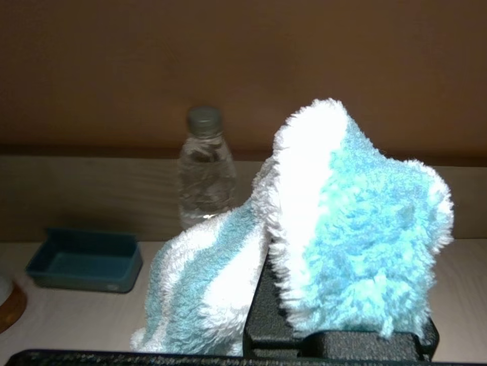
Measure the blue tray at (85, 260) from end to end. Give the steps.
Real span ≈ 12.5 cm
Edge pixels: (34, 256), (141, 265)
Span in pixels = sqrt((141 - 34)^2 + (265 - 256)^2) = 107 px
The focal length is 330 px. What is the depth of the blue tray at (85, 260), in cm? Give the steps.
Distance from the camera = focal length * real span / span in pixels = 330 * 12.5 / 107 = 38.6 cm
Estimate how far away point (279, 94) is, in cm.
35.1
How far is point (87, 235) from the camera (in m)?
0.411
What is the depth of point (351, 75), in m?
0.343
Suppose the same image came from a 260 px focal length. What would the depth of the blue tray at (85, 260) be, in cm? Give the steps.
Distance from the camera = focal length * real span / span in pixels = 260 * 12.5 / 107 = 30.4 cm
